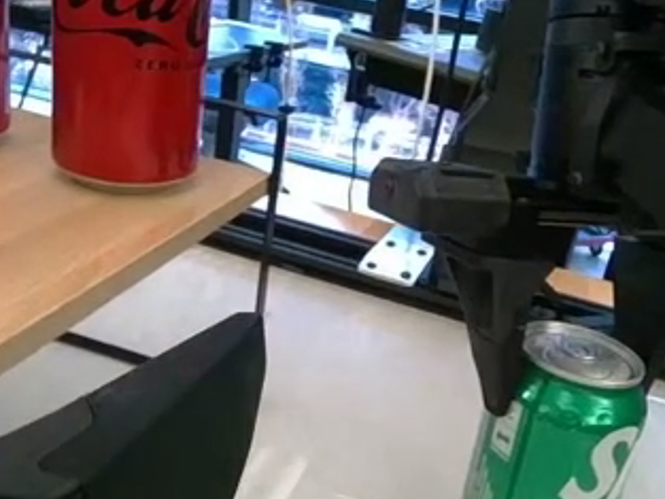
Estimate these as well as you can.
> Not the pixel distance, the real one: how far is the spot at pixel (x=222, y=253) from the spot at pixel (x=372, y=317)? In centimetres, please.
15.2
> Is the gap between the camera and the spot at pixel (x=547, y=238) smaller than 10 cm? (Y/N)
N
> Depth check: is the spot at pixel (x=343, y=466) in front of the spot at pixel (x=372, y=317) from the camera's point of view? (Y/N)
Y
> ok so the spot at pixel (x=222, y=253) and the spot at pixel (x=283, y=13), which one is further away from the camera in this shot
spot at pixel (x=283, y=13)
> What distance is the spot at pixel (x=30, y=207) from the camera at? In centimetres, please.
28.4
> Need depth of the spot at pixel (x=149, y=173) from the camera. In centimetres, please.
31.0
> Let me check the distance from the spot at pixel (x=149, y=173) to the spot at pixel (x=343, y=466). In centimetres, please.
19.6
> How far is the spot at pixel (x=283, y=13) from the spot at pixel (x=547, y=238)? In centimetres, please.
329.6
